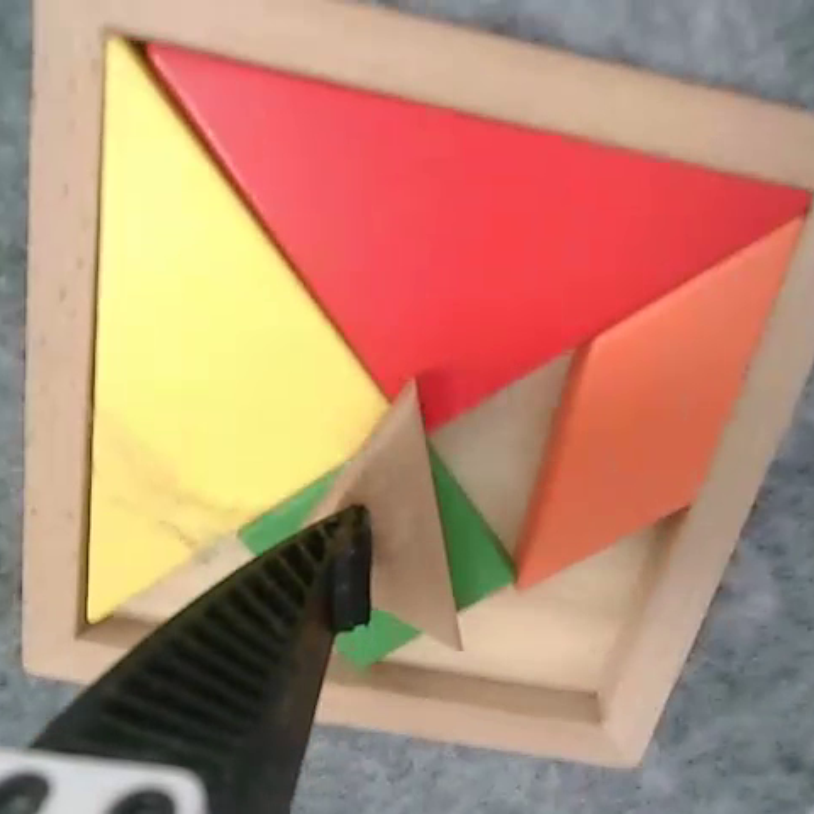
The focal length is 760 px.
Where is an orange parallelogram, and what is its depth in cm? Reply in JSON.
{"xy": [645, 409], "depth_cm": 12.3}
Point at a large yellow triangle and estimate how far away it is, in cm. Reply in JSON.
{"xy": [197, 375], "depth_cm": 12.1}
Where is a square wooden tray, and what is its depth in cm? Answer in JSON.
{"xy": [56, 340], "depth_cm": 11.9}
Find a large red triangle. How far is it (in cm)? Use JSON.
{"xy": [484, 223], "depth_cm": 11.2}
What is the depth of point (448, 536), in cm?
13.4
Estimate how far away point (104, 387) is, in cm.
12.2
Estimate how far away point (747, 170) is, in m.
0.110
